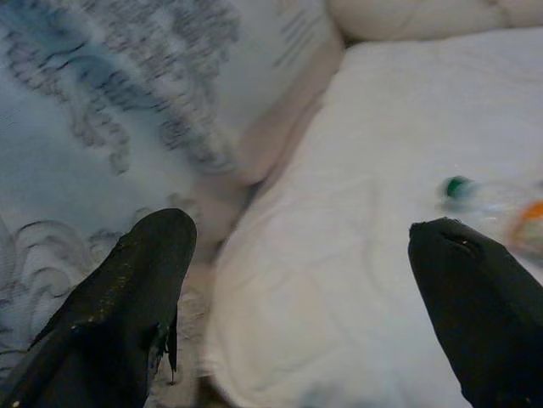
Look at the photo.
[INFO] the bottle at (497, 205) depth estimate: 15 in
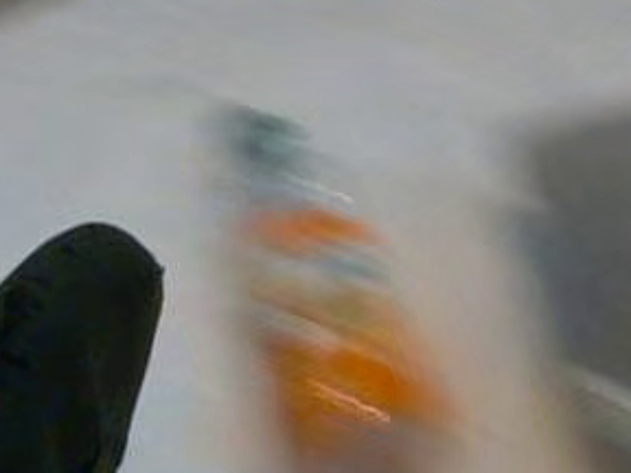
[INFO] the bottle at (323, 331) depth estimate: 11 in
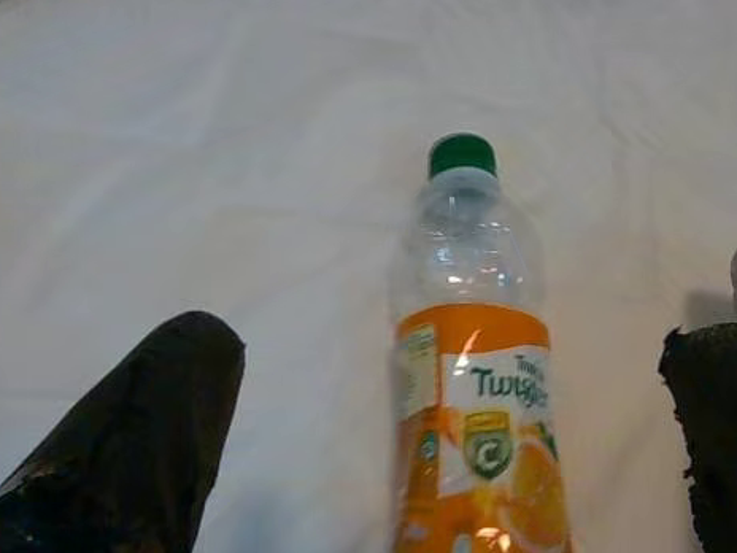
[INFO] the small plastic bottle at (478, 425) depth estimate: 8 in
